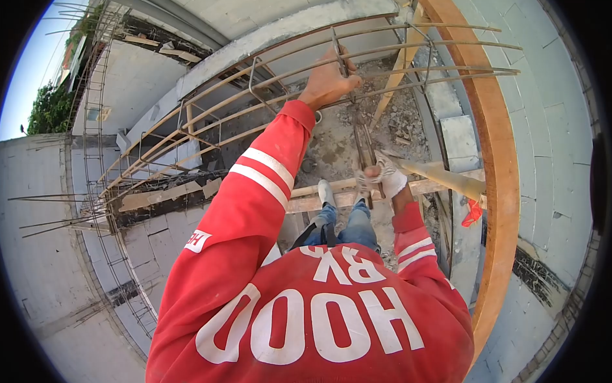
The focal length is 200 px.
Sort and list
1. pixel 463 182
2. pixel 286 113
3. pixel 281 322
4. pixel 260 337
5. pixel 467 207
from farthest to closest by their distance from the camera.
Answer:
pixel 467 207 > pixel 463 182 > pixel 286 113 > pixel 281 322 > pixel 260 337

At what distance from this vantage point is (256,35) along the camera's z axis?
1401 mm

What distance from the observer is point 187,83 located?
165.0 cm

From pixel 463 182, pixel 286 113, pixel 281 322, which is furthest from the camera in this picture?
pixel 463 182

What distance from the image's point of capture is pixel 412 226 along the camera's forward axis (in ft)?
1.384

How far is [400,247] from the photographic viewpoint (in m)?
0.439

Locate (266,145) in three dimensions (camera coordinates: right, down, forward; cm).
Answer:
(-6.1, -7.3, 30.3)

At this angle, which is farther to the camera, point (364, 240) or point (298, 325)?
point (364, 240)

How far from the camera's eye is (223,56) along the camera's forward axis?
150.6 cm

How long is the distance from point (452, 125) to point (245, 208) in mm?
1587

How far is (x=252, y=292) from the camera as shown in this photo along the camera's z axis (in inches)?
9.43

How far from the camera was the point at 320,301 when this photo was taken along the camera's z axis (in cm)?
25.7

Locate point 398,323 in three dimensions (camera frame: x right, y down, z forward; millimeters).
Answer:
(121, 172, 195)

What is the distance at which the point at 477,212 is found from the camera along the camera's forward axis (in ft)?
3.708

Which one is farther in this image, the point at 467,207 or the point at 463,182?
the point at 467,207

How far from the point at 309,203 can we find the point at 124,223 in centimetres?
136.4

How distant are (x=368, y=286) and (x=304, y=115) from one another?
302 mm

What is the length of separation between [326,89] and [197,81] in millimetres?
1982

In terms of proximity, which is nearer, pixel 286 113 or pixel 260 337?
pixel 260 337

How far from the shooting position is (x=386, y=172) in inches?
15.89

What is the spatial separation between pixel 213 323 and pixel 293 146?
0.279 metres

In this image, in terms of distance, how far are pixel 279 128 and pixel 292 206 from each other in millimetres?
1304

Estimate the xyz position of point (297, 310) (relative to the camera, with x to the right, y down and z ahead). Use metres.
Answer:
(-0.010, 0.154, 0.226)
